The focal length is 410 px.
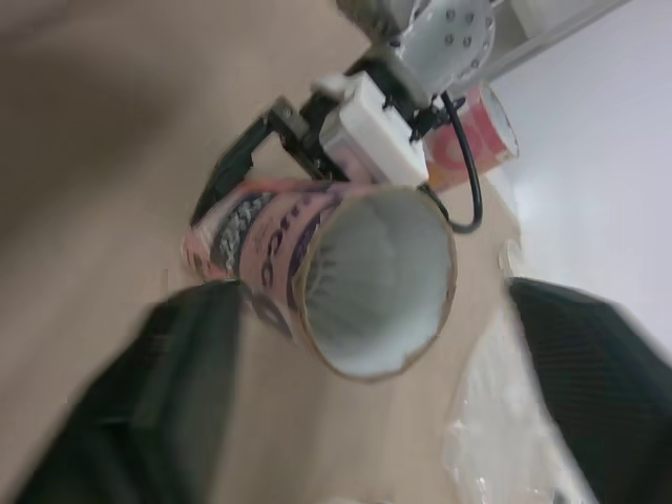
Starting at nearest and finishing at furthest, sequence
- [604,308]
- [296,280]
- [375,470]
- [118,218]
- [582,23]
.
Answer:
[604,308] → [296,280] → [118,218] → [375,470] → [582,23]

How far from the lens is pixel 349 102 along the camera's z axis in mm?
178

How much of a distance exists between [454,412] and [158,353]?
423 mm

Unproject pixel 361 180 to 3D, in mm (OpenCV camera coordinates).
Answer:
(11, -34, 190)

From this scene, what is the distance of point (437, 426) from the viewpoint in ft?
1.312

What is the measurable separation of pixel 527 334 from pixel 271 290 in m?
0.091

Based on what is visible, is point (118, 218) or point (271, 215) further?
point (118, 218)

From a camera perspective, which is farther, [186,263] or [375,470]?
[375,470]

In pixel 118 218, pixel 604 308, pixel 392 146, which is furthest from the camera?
pixel 118 218

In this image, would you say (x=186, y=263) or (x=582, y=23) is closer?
(x=186, y=263)

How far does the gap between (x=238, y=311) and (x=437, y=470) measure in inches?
14.09

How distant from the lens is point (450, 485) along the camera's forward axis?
1.266ft

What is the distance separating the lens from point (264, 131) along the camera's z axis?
23.1 cm

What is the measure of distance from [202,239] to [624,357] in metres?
0.194

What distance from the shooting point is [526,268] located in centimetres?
77.6

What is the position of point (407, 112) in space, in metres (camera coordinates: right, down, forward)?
(0.040, -0.080, 0.234)

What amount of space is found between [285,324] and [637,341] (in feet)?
0.363

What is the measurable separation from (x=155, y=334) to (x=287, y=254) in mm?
84

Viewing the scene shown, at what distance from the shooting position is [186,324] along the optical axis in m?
0.068

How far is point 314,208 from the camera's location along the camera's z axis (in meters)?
0.149

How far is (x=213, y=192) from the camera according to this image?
0.756ft

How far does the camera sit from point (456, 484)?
1.289ft

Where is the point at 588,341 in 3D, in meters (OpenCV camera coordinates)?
(0.044, 0.015, 0.071)
